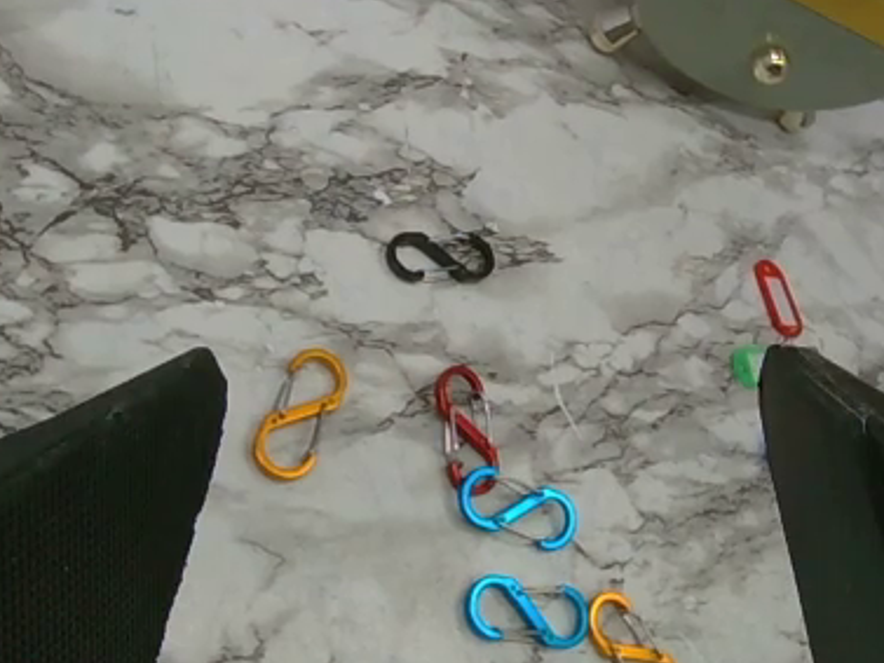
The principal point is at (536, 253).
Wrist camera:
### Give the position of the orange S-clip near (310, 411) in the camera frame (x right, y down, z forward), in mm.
-81, 56, 329

